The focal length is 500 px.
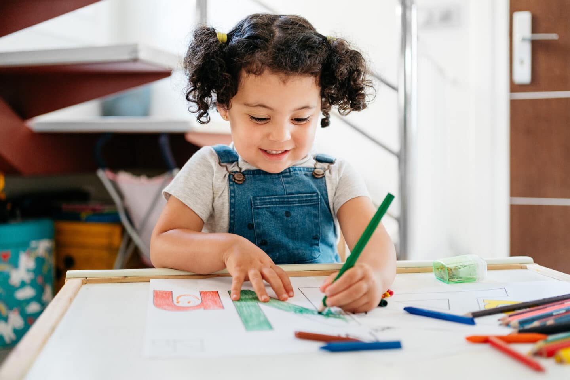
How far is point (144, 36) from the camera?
8.45ft

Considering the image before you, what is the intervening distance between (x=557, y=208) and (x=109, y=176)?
169 centimetres

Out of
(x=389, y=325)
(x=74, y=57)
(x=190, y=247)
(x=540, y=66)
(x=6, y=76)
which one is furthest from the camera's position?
(x=540, y=66)

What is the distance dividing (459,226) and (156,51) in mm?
1582

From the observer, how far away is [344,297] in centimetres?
50

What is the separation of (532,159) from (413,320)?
1785mm

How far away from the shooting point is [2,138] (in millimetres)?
1470

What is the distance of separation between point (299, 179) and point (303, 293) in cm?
34

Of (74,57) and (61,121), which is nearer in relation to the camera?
(74,57)

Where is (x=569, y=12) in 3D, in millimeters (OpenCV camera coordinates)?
(1071, -669, 1900)

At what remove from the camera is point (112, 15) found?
99.7 inches

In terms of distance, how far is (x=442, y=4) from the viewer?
6.98ft

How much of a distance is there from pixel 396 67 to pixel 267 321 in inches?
74.2

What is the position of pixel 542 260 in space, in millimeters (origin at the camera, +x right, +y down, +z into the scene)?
(1040, 283, 2033)

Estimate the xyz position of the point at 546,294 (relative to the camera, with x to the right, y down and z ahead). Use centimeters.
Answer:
(29, 12, 57)

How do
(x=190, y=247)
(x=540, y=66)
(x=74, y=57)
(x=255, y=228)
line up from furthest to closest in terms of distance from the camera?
(x=540, y=66) → (x=74, y=57) → (x=255, y=228) → (x=190, y=247)

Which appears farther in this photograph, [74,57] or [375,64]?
[375,64]

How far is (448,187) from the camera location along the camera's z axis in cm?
228

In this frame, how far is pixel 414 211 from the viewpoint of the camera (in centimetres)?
214

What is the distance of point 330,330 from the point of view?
448 millimetres

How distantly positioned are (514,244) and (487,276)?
5.15 ft

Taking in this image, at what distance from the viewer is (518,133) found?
80.1 inches

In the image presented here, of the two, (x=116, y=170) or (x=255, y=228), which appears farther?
(x=116, y=170)
